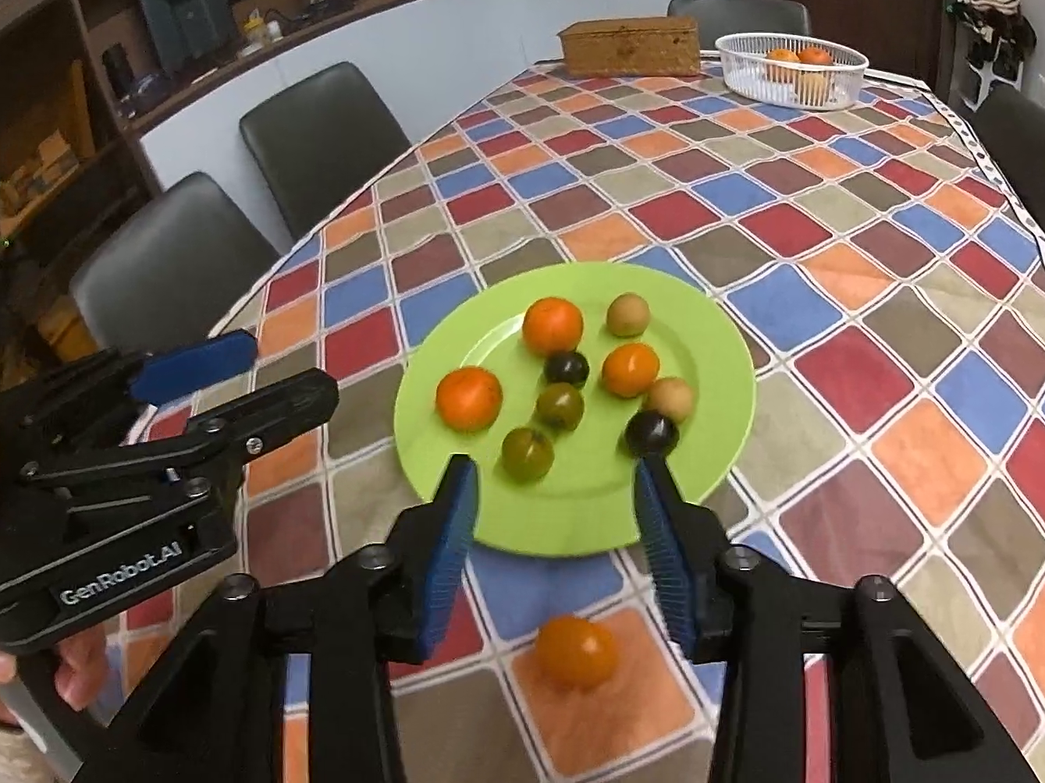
Query: Tell me how wide the orange fruit at pixel column 468, row 396 is. (Unit: millimeters)
Result: 40
Query: From where this photo was taken, how far away is the orange fruit at pixel column 468, row 396 in millimeters?
Result: 273
Query: Compute the depth of the wicker box at pixel column 659, row 47 in camera coordinates. (Unit: millimeters)
Result: 737
